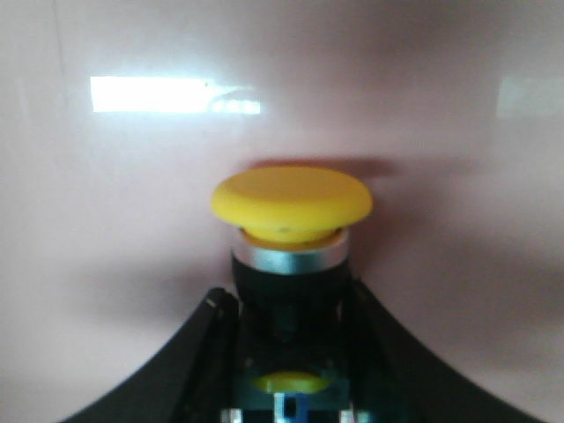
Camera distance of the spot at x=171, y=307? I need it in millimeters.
About 136 millimeters.
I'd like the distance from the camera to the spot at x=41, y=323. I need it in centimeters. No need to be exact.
It's roughly 14 centimeters from the lens.
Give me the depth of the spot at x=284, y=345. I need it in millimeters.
Roughly 100 millimeters from the viewpoint.
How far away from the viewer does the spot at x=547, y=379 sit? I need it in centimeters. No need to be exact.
Maybe 14 centimeters.
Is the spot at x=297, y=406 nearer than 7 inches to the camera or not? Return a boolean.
true
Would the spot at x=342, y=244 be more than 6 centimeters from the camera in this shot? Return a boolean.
true
